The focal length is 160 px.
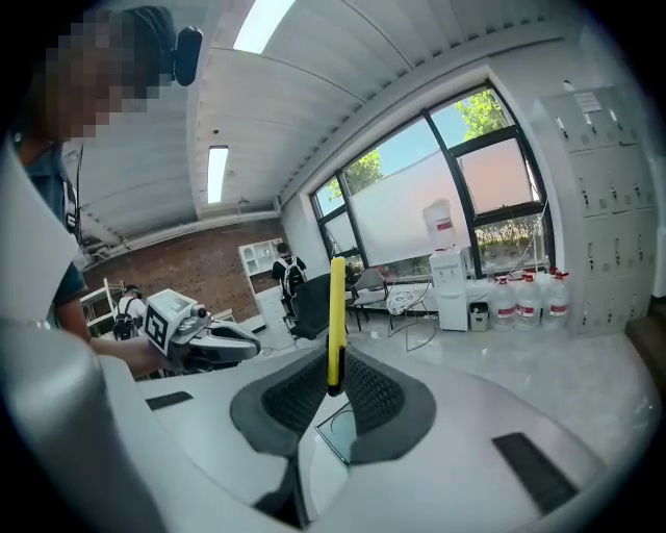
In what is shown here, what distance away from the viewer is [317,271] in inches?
152.55

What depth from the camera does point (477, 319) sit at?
51.85 inches

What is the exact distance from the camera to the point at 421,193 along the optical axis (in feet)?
6.601

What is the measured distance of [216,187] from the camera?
1926 millimetres

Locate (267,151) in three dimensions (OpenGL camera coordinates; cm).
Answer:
(-108.9, 195.1, -211.2)

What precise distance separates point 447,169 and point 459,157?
0.218m

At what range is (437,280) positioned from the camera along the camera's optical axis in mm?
1551

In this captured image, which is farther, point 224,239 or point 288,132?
point 224,239

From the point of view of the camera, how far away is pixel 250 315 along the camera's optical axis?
353.4cm

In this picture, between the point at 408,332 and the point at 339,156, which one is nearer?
the point at 408,332

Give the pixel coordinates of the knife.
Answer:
(335,313)

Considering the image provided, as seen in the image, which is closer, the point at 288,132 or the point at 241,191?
the point at 288,132

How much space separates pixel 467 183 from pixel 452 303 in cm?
153.1

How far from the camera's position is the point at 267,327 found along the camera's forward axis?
3.470 m

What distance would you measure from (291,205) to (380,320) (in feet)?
11.048

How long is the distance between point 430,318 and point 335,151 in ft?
10.116

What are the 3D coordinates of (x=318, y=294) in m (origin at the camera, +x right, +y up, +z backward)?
(-0.176, -0.274, -1.782)

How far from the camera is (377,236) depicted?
2.811 m
